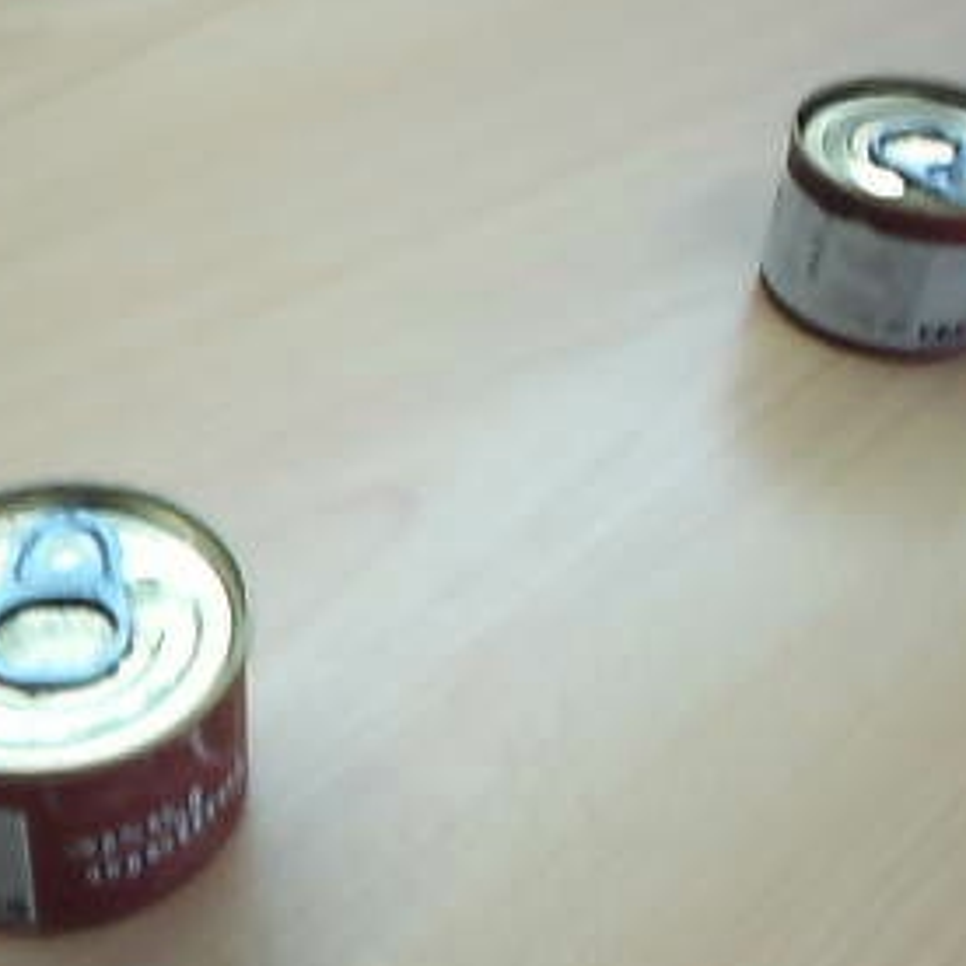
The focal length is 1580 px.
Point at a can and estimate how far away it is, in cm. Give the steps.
Pixel: (50, 642)
Endpoints: (47, 488), (47, 929)
Size in the image = 929 − 488 = 441 px
Physical size ≈ 6.2 cm
Depth = focal length × physical size ÷ size in the image = 1580 × 6.2 ÷ 441 = 22.2 cm
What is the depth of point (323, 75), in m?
0.42
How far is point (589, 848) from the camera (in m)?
0.24
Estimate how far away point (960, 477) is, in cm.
30.7
